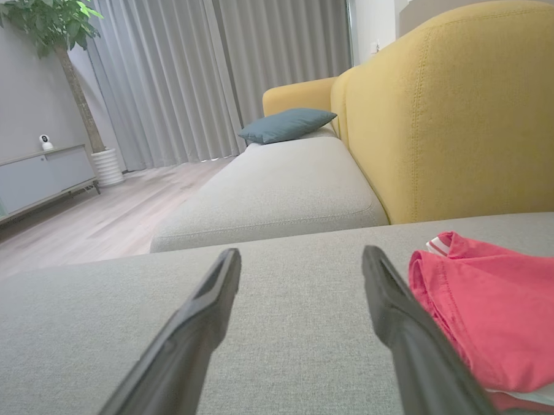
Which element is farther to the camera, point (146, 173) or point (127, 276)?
point (146, 173)

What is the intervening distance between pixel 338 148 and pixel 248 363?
1129 millimetres

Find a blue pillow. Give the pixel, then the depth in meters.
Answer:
(287,123), 1.753 meters

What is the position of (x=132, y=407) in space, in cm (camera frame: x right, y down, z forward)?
(-2.7, 3.8, 5.5)

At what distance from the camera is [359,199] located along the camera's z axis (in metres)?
0.679

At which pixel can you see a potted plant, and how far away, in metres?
(57,25), 2.895 metres

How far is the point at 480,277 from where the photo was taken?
22.7 centimetres

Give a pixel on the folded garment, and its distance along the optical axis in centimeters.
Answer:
(548, 312), 18.5 centimeters

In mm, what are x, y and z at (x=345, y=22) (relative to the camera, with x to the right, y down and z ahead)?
(736, -1989, 3348)

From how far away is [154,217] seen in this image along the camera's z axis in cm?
200.7

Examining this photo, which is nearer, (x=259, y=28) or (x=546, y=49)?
(x=546, y=49)

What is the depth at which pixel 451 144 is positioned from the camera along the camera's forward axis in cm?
50.2

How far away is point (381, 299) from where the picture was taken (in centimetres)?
8.0

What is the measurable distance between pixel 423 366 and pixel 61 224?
2.722 metres

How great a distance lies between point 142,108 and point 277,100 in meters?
1.961

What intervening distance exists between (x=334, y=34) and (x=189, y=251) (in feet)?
11.750

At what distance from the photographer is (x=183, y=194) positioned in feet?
8.092

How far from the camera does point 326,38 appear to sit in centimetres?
342.3

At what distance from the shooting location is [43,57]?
301.8 centimetres
